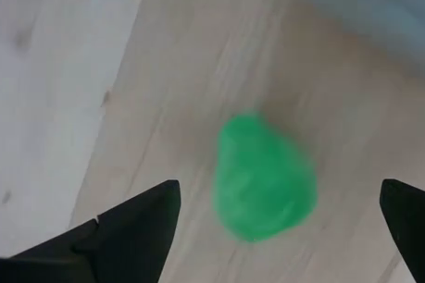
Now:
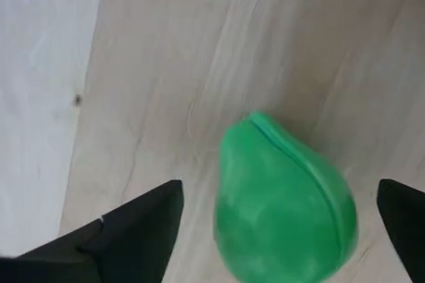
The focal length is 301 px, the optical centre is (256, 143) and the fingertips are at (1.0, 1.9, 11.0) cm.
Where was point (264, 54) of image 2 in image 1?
[251, 73]
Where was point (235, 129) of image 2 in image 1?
[228, 127]
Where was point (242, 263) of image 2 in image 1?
[234, 212]
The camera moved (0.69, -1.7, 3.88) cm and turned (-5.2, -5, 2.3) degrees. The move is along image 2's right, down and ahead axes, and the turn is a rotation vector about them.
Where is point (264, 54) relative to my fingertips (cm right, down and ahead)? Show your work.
Same point in image 1: (251, 73)
Lens distortion: small
With the camera's turn undone = (251, 73) rotated by (5.2, 5, -2.3) degrees = (274, 43)
Disparity in y = 43 − 54 = -11 px
Pixels from centre = 43 − 143 = -100 px
Depth = (focal length × move down − pixels from centre × move ahead) / disparity = (301 × (-1.7) − (-100) × 3.88) / (-11) = (-511.7 − (-388)) / (-11) = -123.7 / (-11) = 11.2 cm
Right of the camera = (x − centre x) × depth / focal length = (264 − 256) × 11.2 / 301 = 0.3 cm
Down from the camera = (y − centre y) × depth / focal length = (54 − 143) × 11.2 / 301 = -3.3 cm
From the fingertips = (right, down, depth) − fingertips = (0.3, -3.3, 11.2) − (1.0, 1.9, 11.0) = (-0.7, -5.2, 0.2) cm
Would closing now pinch that exact spot? no
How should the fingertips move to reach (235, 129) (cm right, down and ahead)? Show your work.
Same point in image 1: (228, 127)
Lens distortion: small
With the camera's turn undone = (228, 127) rotated by (5.2, 5, -2.3) degrees = (253, 100)
Disparity in y = 100 − 129 = -29 px
Pixels from centre = 100 − 143 = -43 px
Depth = (focal length × move down − pixels from centre × move ahead) / disparity = (301 × (-1.7) − (-43) × 3.88) / (-29) = (-511.7 − (-166.84)) / (-29) = -344.86 / (-29) = 11.9 cm
Right of the camera = (x − centre x) × depth / focal length = (235 − 256) × 11.9 / 301 = -0.8 cm
Down from the camera = (y − centre y) × depth / focal length = (129 − 143) × 11.9 / 301 = -0.6 cm
From the fingertips = (right, down, depth) − fingertips = (-0.8, -0.6, 11.9) − (1.0, 1.9, 11.0) = (-1.8, -2.5, 0.9) cm
Would closing now pinch that exact spot? no
